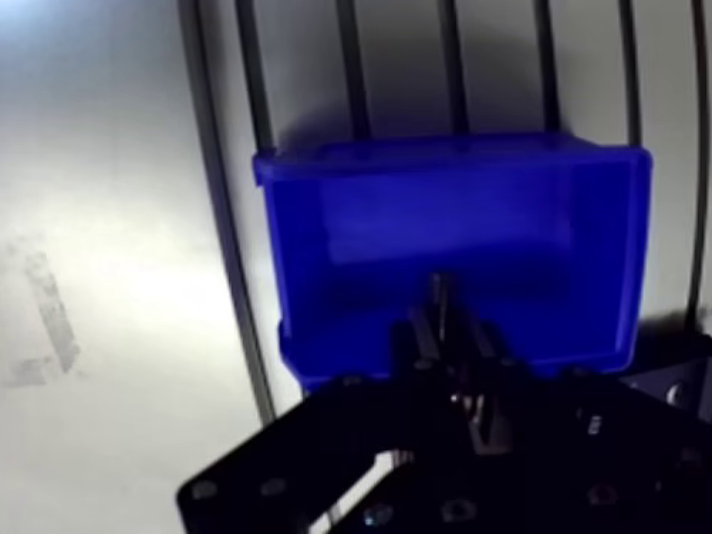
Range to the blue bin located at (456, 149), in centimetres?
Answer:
About 21.6 cm
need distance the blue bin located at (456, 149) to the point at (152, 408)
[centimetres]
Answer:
About 23.6 cm
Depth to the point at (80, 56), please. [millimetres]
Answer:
About 241 mm
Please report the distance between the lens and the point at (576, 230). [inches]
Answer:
About 10.8 in
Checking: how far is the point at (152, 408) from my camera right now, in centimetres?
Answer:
About 31.4 cm
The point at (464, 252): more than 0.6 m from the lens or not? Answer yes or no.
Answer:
No
